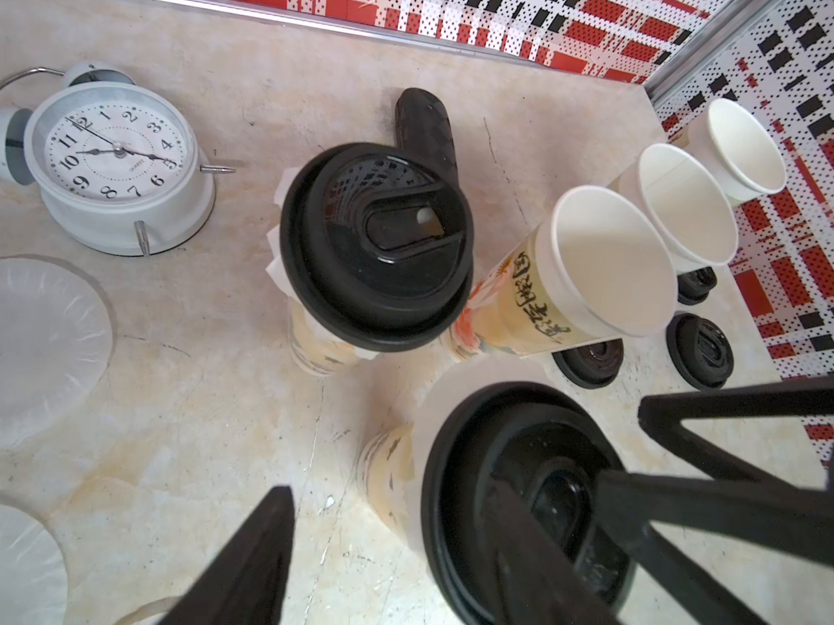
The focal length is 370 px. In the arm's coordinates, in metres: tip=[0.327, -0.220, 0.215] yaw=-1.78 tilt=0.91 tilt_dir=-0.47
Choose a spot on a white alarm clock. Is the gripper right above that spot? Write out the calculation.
White alarm clock: pixel (115, 160)
Where the gripper would land: (300, 476)
Error right in the image ~ -0.153 m
Error up in the image ~ 0.196 m
Image right, in the arm's axes = (cos(yaw), sin(yaw)) = (cos(-1.78), sin(-1.78)) = (-0.208, -0.978)
Image up, in the arm's axes = (-sin(yaw), cos(yaw)) = (0.978, -0.208)
Move = error right * image right + error up * image up = -0.153 * (-0.208, -0.978) + 0.196 * (0.978, -0.208) = (0.224, 0.109) m
New position = tip + move = (0.327, -0.220) + (0.224, 0.109) = (0.551, -0.111) m
Distance to move = sqrt(0.224**2 + 0.109**2) = 0.249 m
Lined up (within 0.02 m)? 0.249 >= 0.02, so no
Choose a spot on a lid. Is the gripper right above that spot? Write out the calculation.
Lid: pixel (525, 450)
Where the gripper would land: (300, 476)
Error right in the image ~ 0.056 m
Error up in the image ~ 0.012 m
Image right, in the arm's axes = (cos(yaw), sin(yaw)) = (cos(-1.78), sin(-1.78)) = (-0.208, -0.978)
Image up, in the arm's axes = (-sin(yaw), cos(yaw)) = (0.978, -0.208)
Move = error right * image right + error up * image up = 0.056 * (-0.208, -0.978) + 0.012 * (0.978, -0.208) = (0.000, -0.057) m
New position = tip + move = (0.327, -0.220) + (0.000, -0.057) = (0.327, -0.277) m
Distance to move = sqrt(0.000**2 + (-0.057)**2) = 0.057 m
Lined up (within 0.02 m)? 0.057 >= 0.02, so no
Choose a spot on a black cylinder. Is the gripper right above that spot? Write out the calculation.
Black cylinder: pixel (423, 126)
Where the gripper would land: (300, 476)
Error right in the image ~ 0.095 m
Error up in the image ~ 0.310 m
Image right, in the arm's axes = (cos(yaw), sin(yaw)) = (cos(-1.78), sin(-1.78)) = (-0.208, -0.978)
Image up, in the arm's axes = (-sin(yaw), cos(yaw)) = (0.978, -0.208)
Move = error right * image right + error up * image up = 0.095 * (-0.208, -0.978) + 0.310 * (0.978, -0.208) = (0.283, -0.157) m
New position = tip + move = (0.327, -0.220) + (0.283, -0.157) = (0.610, -0.377) m
Distance to move = sqrt(0.283**2 + (-0.157)**2) = 0.324 m
Lined up (within 0.02 m)? 0.324 >= 0.02, so no
